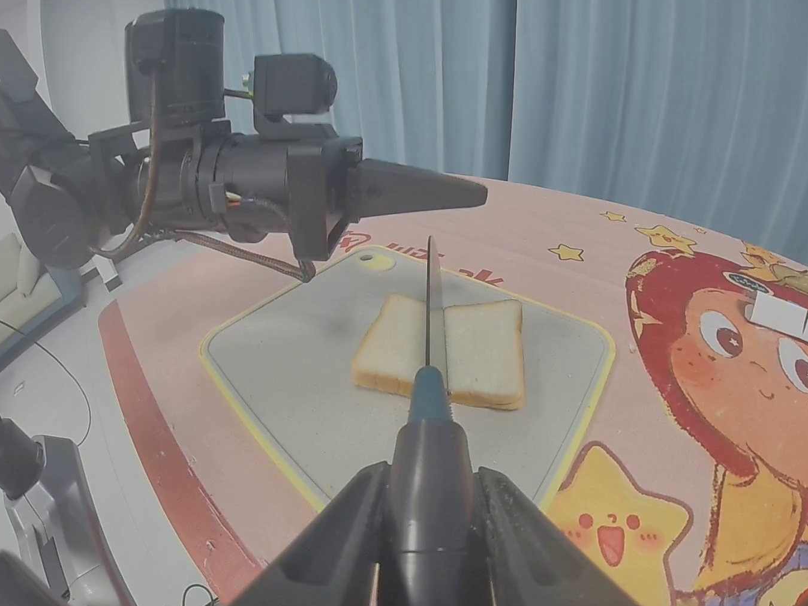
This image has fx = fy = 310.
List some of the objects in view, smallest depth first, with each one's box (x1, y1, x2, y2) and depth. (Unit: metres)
1. bread slice: [351, 293, 525, 410]; 0.187 m
2. gray cutting board: [203, 247, 615, 508]; 0.193 m

